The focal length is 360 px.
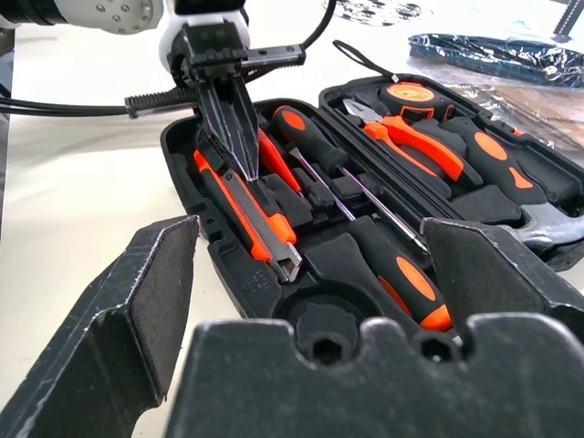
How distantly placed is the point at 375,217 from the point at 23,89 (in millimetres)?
391

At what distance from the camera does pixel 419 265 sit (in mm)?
224

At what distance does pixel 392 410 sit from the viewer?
0.130 feet

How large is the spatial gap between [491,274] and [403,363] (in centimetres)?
3.8

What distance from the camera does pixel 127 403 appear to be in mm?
61

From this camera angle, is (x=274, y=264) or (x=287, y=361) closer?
(x=287, y=361)

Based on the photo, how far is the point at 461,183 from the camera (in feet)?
0.921

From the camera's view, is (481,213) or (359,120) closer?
(481,213)

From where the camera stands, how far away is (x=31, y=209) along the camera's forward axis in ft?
0.859

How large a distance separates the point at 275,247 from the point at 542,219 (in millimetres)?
188

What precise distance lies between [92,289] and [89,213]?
231 millimetres

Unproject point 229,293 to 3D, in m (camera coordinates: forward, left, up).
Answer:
(0.207, 0.034, -0.045)

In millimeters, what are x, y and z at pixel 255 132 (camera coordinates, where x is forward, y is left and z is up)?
(235, 22, 54)

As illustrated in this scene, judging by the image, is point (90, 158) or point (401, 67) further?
point (401, 67)

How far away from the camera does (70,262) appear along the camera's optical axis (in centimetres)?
23.2

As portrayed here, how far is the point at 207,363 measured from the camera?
46 millimetres

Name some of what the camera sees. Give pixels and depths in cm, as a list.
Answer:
- utility knife [247,214]: 23.4 cm
- screwdriver [401,275]: 21.1 cm

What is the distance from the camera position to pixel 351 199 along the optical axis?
0.260m
